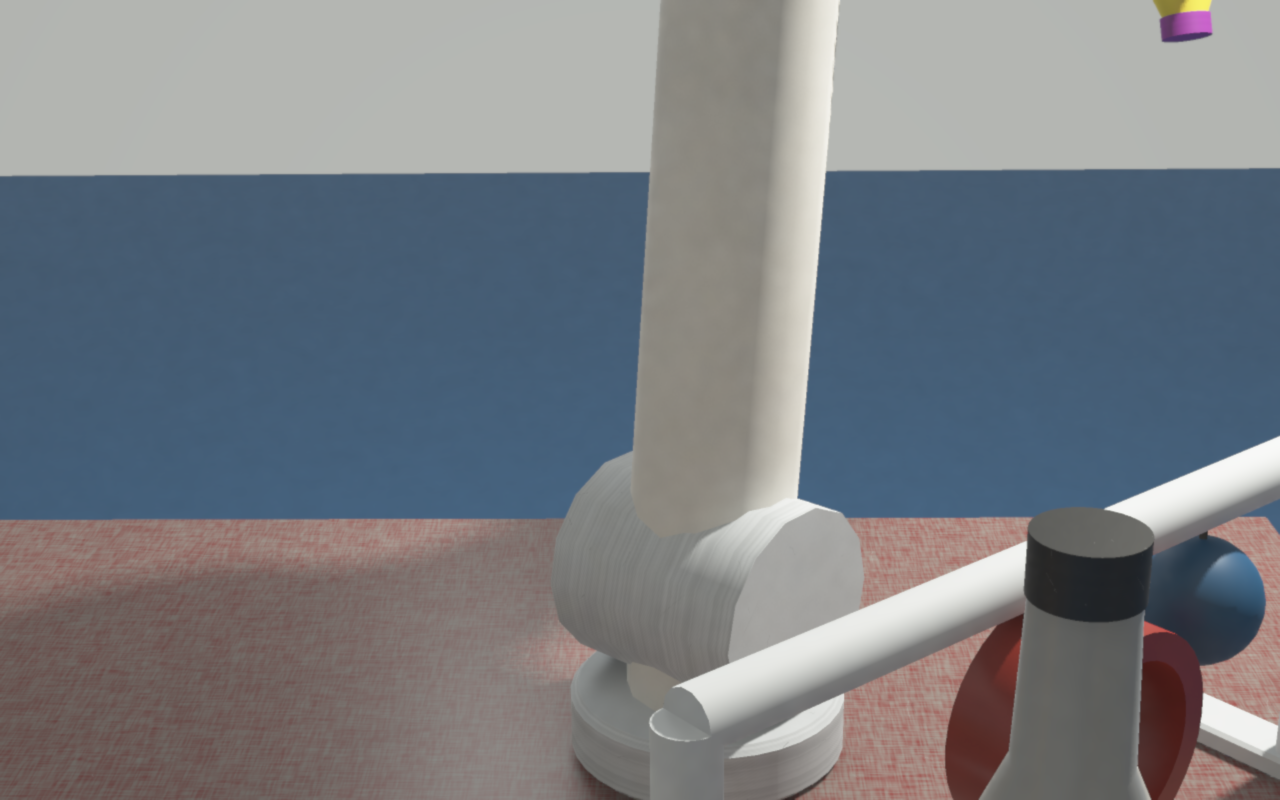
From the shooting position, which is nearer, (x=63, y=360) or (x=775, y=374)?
(x=775, y=374)

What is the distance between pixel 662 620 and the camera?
33.99 inches

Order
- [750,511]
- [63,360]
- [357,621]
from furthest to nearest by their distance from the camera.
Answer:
[63,360], [357,621], [750,511]

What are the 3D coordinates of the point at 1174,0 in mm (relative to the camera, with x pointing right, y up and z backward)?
(321, 240, -1113)

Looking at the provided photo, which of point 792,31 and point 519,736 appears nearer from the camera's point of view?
point 792,31

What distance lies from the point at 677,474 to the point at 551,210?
12.502 feet

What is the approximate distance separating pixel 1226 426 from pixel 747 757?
2499 millimetres

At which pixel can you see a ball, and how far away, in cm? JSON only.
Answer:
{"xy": [1207, 597], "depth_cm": 77.3}

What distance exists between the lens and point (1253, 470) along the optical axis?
0.789 meters

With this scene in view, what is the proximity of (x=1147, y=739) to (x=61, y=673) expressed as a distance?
0.588 meters

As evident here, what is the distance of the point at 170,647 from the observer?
1043 millimetres

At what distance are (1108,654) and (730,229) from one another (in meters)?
0.408

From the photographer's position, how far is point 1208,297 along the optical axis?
388.0 centimetres

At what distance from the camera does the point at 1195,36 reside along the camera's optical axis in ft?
3.693

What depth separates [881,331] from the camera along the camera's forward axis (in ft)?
12.098

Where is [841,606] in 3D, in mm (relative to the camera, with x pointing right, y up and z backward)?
(98, -100, -901)

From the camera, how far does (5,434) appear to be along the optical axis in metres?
3.199

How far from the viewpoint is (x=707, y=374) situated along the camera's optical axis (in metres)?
0.842
